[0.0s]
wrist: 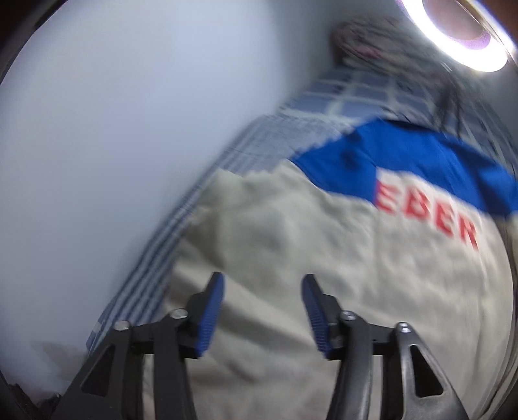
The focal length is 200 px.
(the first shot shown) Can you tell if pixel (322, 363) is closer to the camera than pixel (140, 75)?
yes
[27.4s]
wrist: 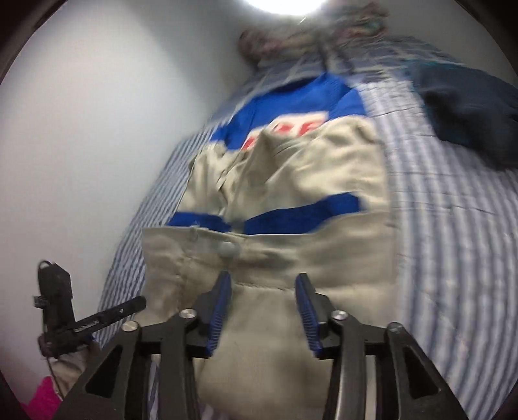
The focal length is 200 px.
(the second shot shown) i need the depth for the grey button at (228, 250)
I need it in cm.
It's 18.3 centimeters away.
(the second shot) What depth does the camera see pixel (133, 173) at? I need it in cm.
49.7 centimeters or so.
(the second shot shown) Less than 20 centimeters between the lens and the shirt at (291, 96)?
no
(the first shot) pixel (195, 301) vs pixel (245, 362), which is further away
That's pixel (245, 362).
